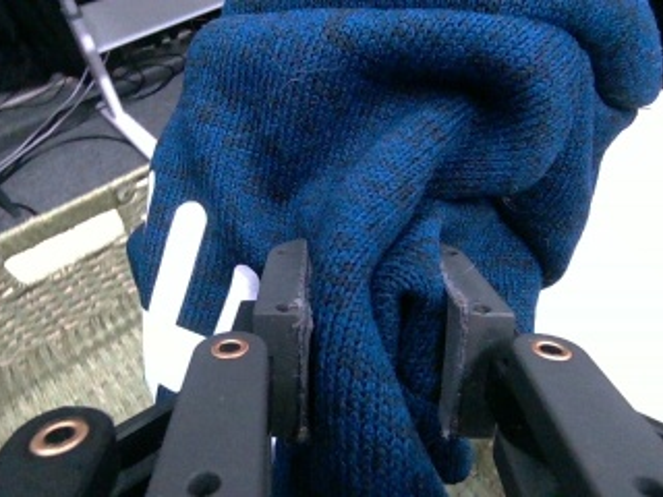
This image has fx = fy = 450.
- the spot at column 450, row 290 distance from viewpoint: 3.3 inches
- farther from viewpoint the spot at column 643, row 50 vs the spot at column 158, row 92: the spot at column 158, row 92
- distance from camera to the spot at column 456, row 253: 3.8 inches
